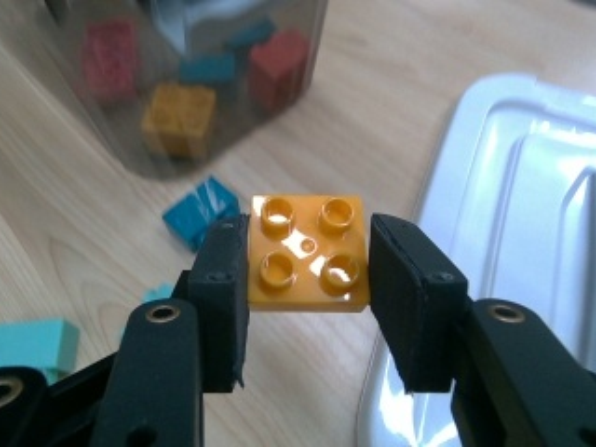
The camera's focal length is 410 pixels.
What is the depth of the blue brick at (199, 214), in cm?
19.0
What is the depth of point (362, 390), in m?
0.163
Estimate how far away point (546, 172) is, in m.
0.206
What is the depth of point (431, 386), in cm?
7.6
